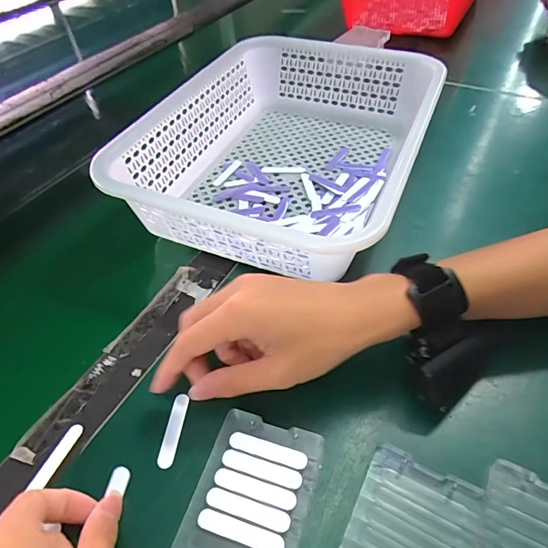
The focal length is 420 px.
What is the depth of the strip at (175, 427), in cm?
29.1
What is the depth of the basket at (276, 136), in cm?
44.7
